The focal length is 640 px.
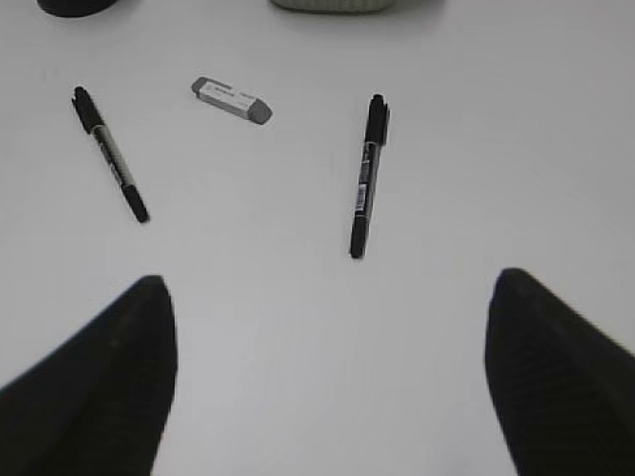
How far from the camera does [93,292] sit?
0.399 metres

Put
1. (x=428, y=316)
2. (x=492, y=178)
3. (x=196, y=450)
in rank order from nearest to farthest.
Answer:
(x=196, y=450)
(x=428, y=316)
(x=492, y=178)

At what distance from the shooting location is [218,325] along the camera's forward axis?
38.3 centimetres

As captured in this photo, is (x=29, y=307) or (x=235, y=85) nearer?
(x=29, y=307)

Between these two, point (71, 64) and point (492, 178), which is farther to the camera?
point (71, 64)

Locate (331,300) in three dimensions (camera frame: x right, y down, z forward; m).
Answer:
(0.009, 0.037, 0.387)

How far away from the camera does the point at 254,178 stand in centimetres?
44.1

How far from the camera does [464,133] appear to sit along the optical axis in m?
0.453

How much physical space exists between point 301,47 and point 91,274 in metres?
0.241

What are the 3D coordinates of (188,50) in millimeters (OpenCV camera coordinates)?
(-105, -153, 516)

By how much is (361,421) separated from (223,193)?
0.177 m

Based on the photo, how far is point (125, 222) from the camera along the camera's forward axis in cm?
42.6

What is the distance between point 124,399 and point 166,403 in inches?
0.82

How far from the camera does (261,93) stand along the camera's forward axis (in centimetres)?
48.6

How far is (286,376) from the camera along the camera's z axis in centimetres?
36.4

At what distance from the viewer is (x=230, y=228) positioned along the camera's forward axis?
41.9 cm

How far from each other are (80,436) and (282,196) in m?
0.352
